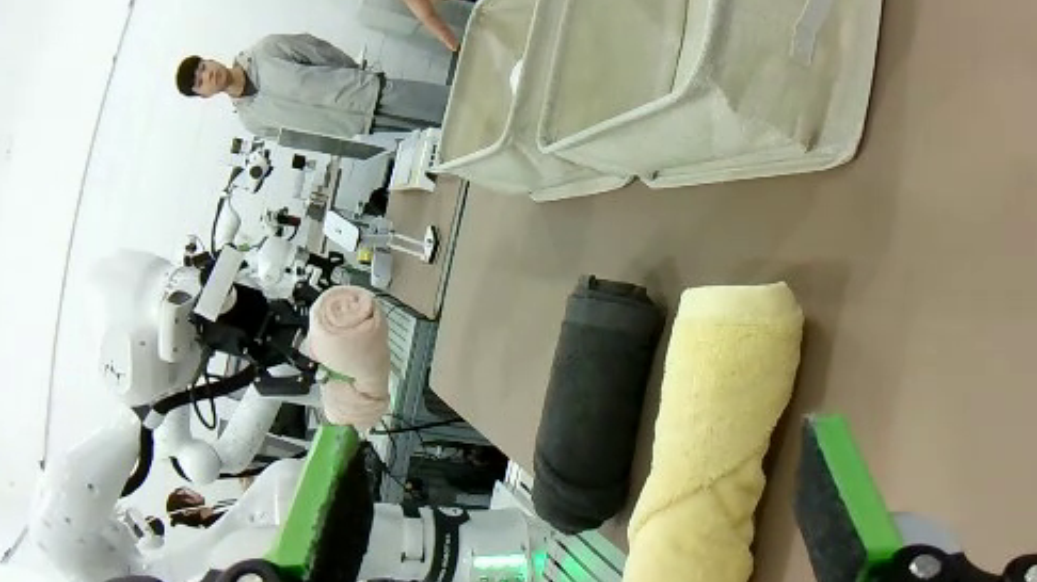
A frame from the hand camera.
What's your best estimate of how long the grey towel is? Give it in centimetres. Roughly is fine. Don't use digits.
twenty-one centimetres
Tell me how wide the grey towel is. Give it in centimetres. Roughly is fine. Don't use digits.
eight centimetres
Range to the grey towel? Give it in centimetres. Roughly is fine. Don't use digits.
sixty centimetres
